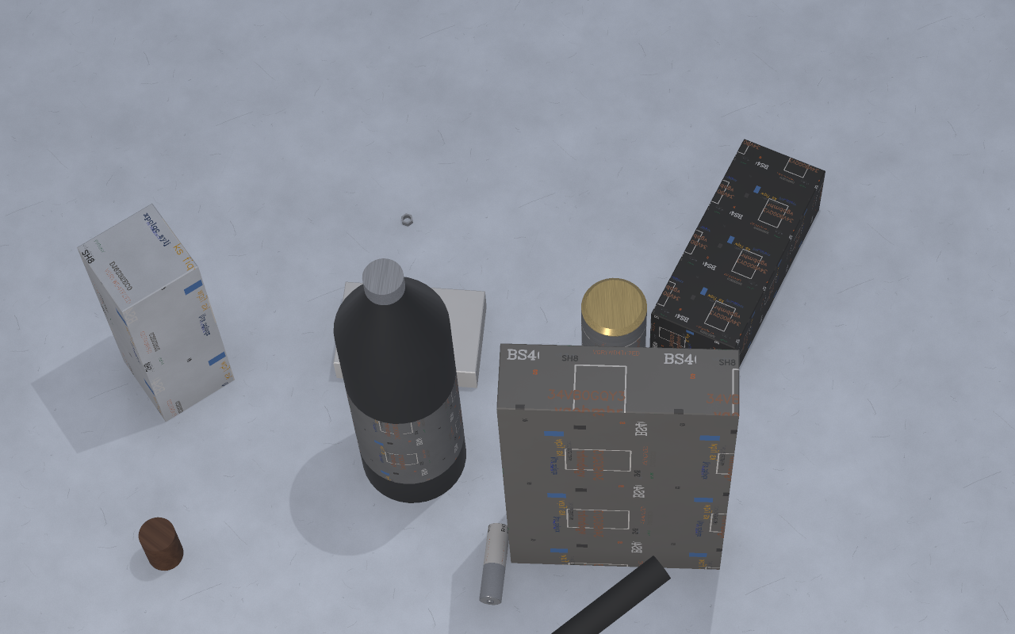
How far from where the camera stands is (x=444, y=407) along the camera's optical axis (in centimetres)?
175.8

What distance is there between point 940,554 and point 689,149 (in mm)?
437

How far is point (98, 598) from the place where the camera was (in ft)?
6.07

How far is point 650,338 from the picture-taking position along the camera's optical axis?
75.63 inches

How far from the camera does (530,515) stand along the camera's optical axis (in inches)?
69.34

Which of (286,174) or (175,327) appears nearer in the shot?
(175,327)

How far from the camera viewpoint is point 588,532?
178.7 cm

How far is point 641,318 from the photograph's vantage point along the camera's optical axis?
5.925 feet

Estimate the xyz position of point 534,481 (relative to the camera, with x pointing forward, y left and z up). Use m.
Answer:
(1.702, -0.021, -0.124)

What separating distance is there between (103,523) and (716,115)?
657 millimetres

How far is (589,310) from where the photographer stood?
1.81m

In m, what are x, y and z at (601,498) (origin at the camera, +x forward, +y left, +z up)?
(1.724, -0.072, -0.138)

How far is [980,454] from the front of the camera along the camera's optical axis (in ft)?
6.18

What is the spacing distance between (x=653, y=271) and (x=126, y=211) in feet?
1.56

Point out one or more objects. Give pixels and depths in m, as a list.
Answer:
- battery [494,564]: 1.833 m

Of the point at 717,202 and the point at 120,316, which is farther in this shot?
the point at 717,202

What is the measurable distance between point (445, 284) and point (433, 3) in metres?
0.30

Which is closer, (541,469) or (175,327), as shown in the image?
(541,469)
